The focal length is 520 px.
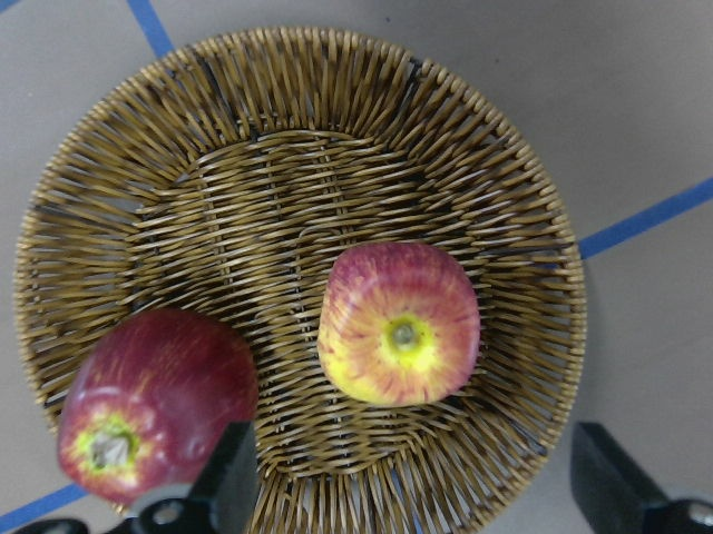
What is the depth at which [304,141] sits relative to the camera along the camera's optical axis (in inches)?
9.88

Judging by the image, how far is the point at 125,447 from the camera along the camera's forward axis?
205mm

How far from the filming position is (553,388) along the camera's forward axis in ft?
0.825

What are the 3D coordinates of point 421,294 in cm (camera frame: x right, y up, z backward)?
(2.2, -1.1, -20.5)

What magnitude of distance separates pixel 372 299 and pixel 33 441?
229 millimetres

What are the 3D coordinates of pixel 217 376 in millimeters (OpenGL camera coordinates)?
(-65, -48, -227)

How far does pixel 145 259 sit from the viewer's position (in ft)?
0.854

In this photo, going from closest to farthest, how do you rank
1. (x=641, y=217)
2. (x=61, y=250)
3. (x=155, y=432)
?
(x=155, y=432) → (x=61, y=250) → (x=641, y=217)

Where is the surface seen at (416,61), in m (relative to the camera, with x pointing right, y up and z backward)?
(0.020, 0.084, -0.213)

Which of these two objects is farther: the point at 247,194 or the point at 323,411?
the point at 323,411

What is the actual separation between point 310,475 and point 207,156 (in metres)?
0.176

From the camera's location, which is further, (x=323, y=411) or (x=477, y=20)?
(x=323, y=411)

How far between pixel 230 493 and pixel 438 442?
0.601 feet

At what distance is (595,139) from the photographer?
25.6cm

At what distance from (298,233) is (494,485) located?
159 mm

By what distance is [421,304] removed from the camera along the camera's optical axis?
8.10 inches

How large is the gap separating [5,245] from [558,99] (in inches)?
11.51

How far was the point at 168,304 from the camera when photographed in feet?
0.869

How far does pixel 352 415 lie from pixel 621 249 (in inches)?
6.47

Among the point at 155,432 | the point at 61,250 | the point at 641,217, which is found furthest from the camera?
the point at 641,217

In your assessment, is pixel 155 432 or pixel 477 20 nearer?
pixel 155 432

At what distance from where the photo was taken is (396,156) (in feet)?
0.826

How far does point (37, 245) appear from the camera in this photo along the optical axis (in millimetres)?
235
